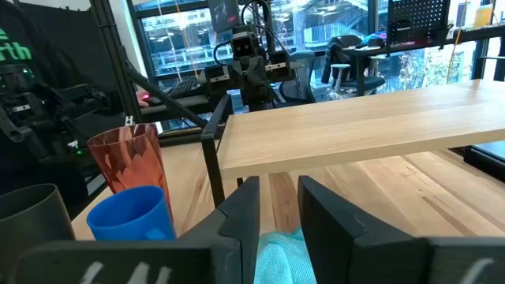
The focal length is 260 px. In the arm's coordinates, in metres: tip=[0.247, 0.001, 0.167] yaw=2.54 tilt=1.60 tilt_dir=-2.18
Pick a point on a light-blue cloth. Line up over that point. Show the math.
Light-blue cloth: at (282, 260)
Spot straight below the gripper: below the image
Error right in the image ≈ -0.004 m
Error up in the image ≈ 0.103 m
Image right, in the arm's axes = (cos(yaw), sin(yaw)) = (cos(2.54), sin(2.54)) = (-0.824, 0.566)
Image up, in the arm's axes = (-sin(yaw), cos(yaw)) = (-0.566, -0.824)
Move = error right * image right + error up * image up = -0.004 * (-0.824, 0.566) + 0.103 * (-0.566, -0.824) = (-0.055, -0.087) m
Goal = tip + move = (0.247, 0.001) + (-0.055, -0.087) = (0.192, -0.086) m
Length of the move = sqrt((-0.055)^2 + (-0.087)^2) = 0.103 m
Lined up already (within 0.02 m)? 0.103 >= 0.02, so no
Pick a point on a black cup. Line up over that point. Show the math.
Black cup: at (35, 224)
Spot straight below the gripper: below the image
Error right in the image ≈ -0.242 m
Error up in the image ≈ 0.114 m
Image right, in the arm's axes = (cos(yaw), sin(yaw)) = (cos(2.54), sin(2.54)) = (-0.824, 0.566)
Image up, in the arm's axes = (-sin(yaw), cos(yaw)) = (-0.566, -0.824)
Move = error right * image right + error up * image up = -0.242 * (-0.824, 0.566) + 0.114 * (-0.566, -0.824) = (0.135, -0.231) m
Goal = tip + move = (0.247, 0.001) + (0.135, -0.231) = (0.382, -0.230) m
Length of the move = sqrt(0.135^2 + (-0.231)^2) = 0.268 m
Lined up already (within 0.02 m)? 0.268 >= 0.02, so no
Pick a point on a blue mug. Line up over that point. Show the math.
Blue mug: at (143, 223)
Spot straight below the gripper: below the image
Error right in the image ≈ -0.150 m
Error up in the image ≈ 0.137 m
Image right, in the arm's axes = (cos(yaw), sin(yaw)) = (cos(2.54), sin(2.54)) = (-0.824, 0.566)
Image up, in the arm's axes = (-sin(yaw), cos(yaw)) = (-0.566, -0.824)
Move = error right * image right + error up * image up = -0.150 * (-0.824, 0.566) + 0.137 * (-0.566, -0.824) = (0.046, -0.198) m
Goal = tip + move = (0.247, 0.001) + (0.046, -0.198) = (0.293, -0.197) m
Length of the move = sqrt(0.046^2 + (-0.198)^2) = 0.203 m
Lined up already (within 0.02 m)? 0.203 >= 0.02, so no
